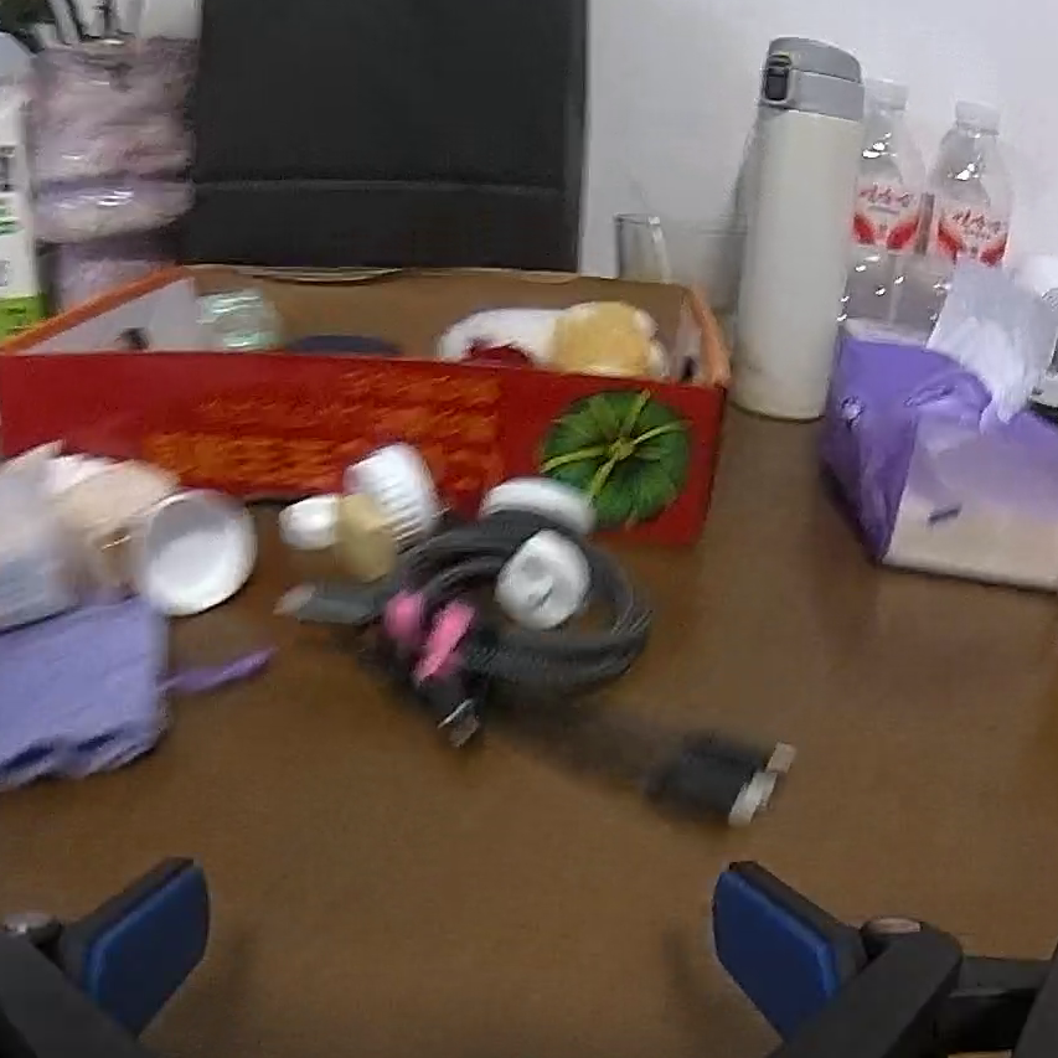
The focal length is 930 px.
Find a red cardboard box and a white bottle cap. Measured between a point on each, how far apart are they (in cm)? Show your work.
Red cardboard box: at (99, 378), depth ~ 36.0 cm
White bottle cap: at (540, 496), depth ~ 32.3 cm
Gap in the image plane ~ 19.3 cm
Depth gap = 36.0 - 32.3 = 3.7 cm
Total distance = sqrt(gap in the image plane**2 + depth gap**2) = sqrt(19.3**2 + 3.7**2) = 19.7 cm
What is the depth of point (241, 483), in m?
0.379
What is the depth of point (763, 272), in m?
0.487
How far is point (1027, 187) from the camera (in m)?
0.509
